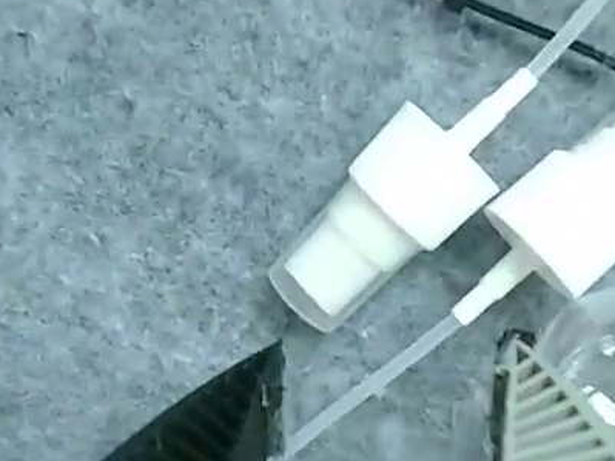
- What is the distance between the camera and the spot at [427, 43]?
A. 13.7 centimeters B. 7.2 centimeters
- A. 13.7 centimeters
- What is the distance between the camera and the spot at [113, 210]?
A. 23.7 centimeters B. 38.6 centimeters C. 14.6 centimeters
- C. 14.6 centimeters
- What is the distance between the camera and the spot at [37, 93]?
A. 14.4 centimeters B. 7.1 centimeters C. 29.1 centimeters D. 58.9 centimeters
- A. 14.4 centimeters
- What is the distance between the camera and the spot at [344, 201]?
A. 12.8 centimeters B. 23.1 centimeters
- A. 12.8 centimeters
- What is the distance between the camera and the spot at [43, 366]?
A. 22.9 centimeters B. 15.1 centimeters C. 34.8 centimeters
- B. 15.1 centimeters
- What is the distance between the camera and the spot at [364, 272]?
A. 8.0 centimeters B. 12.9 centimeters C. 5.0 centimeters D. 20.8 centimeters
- B. 12.9 centimeters
